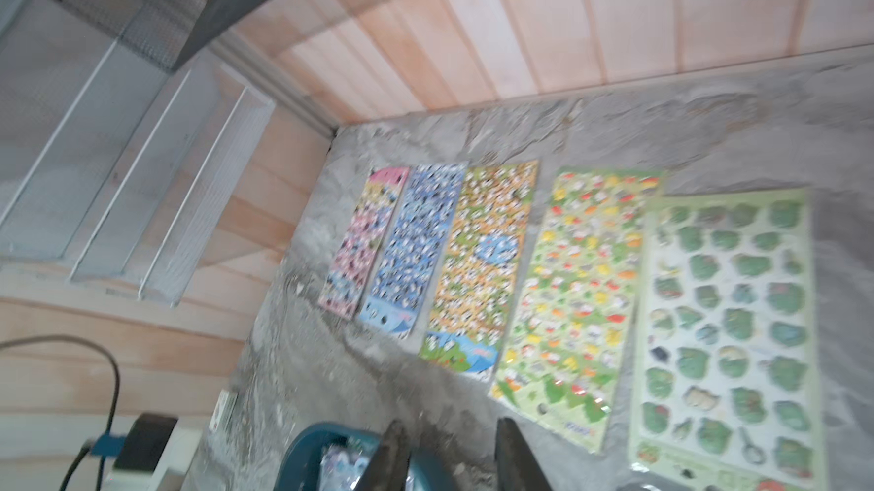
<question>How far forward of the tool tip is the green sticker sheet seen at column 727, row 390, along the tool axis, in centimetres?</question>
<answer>The green sticker sheet seen at column 727, row 390 is 9.3 cm ahead.</answer>
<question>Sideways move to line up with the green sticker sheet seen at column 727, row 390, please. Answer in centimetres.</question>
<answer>It comes to 17.6 cm right.</answer>
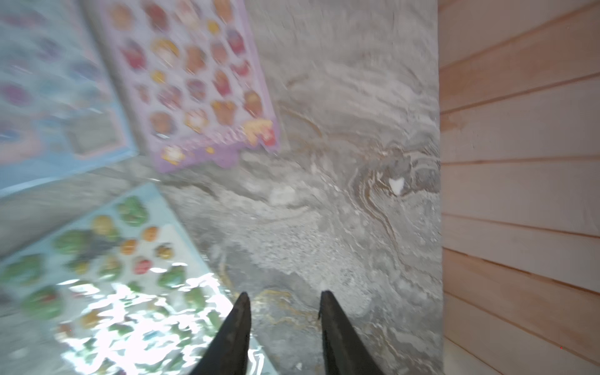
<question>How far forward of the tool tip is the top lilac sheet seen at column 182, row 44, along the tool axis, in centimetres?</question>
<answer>The top lilac sheet seen at column 182, row 44 is 11.2 cm ahead.</answer>
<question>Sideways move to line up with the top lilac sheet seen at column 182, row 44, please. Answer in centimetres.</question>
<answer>It comes to 7.8 cm left.</answer>
